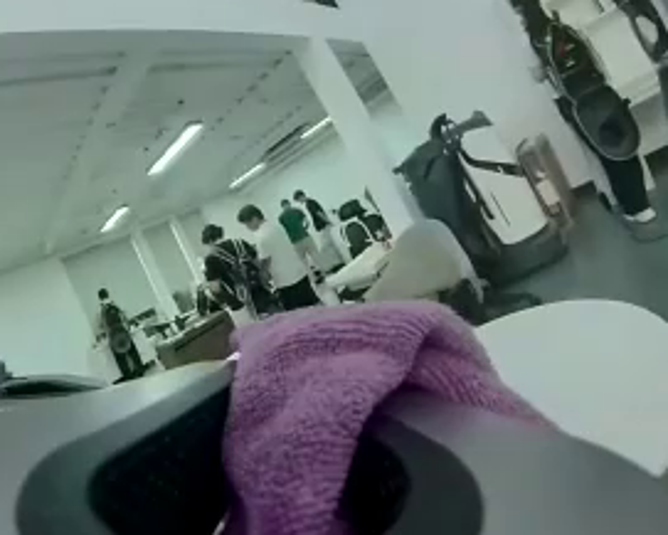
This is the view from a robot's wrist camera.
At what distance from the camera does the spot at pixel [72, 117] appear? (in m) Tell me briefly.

That's 2.49 meters.

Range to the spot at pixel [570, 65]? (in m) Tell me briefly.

1.98 meters from the camera.

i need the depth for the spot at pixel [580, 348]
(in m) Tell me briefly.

It's roughly 0.53 meters from the lens.

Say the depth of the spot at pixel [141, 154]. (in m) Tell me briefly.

The depth is 4.03 meters.

